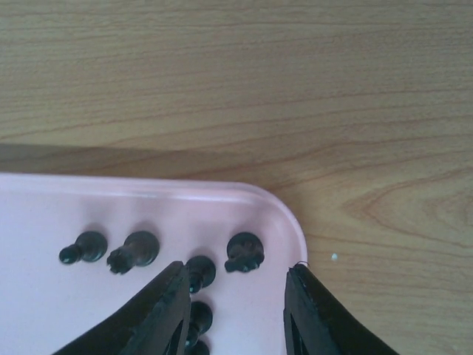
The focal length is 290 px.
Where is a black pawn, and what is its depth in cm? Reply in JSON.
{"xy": [89, 248], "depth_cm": 13.9}
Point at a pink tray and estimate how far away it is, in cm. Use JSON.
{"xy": [53, 301], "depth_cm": 14.9}
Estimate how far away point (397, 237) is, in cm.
14.1
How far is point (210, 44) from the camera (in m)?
0.147
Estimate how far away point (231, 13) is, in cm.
14.7
